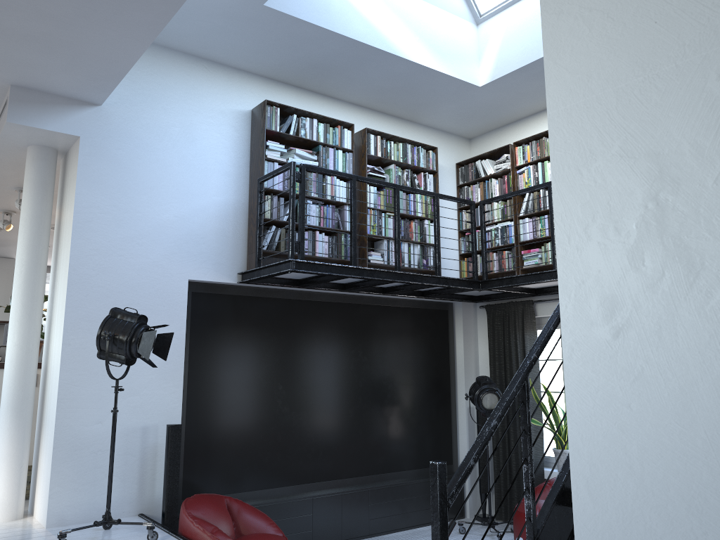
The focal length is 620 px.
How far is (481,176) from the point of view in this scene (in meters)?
7.39

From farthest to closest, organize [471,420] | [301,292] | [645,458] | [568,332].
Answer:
[471,420] > [301,292] > [568,332] > [645,458]

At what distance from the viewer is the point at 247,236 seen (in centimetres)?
586

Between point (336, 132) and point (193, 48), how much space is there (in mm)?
1596

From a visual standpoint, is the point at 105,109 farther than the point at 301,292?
No

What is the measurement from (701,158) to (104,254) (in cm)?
482

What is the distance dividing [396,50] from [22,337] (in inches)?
160

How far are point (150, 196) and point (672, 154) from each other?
489cm

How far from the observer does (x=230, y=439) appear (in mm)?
5575

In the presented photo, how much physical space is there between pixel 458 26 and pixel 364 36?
1331 millimetres

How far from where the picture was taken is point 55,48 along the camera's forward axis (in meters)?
4.29

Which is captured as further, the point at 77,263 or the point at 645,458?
the point at 77,263

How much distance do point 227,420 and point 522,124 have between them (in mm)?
4648

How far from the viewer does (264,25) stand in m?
5.31

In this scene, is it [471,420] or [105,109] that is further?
[471,420]

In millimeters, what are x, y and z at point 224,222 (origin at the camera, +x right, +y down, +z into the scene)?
(-1248, -207, 5745)

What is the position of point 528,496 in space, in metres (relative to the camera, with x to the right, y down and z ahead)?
(0.62, 0.93, 2.31)

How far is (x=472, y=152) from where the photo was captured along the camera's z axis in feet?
26.0

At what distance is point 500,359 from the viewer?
23.2 feet

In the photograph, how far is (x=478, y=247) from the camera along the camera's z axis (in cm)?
729

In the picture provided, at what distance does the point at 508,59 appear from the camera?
622 centimetres

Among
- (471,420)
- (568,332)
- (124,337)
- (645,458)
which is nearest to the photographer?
(645,458)

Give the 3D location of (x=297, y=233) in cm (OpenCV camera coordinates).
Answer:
(-60, -11, 590)
